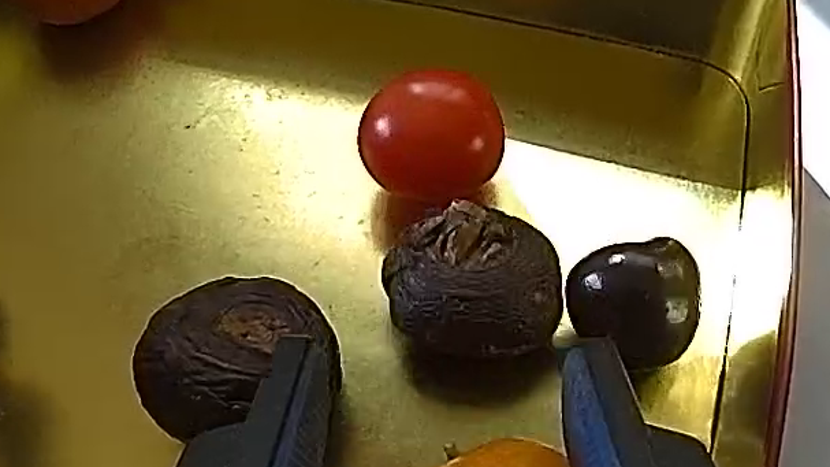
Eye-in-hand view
Q1. distance from the dried fruit at column 473, row 277 to the shallow gold-lined metal tin at column 108, row 165?
[A] 0.049 m [B] 0.023 m [C] 0.102 m
A1. C

Q2. the dried fruit at column 473, row 277, width
[A] 0.100 m [B] 0.034 m [C] 0.020 m [D] 0.059 m
A2. B

Q3. I'm trying to figure out if the dried fruit at column 473, row 277 or the shallow gold-lined metal tin is closer to the camera. Which?
[A] the shallow gold-lined metal tin [B] the dried fruit
A3. B

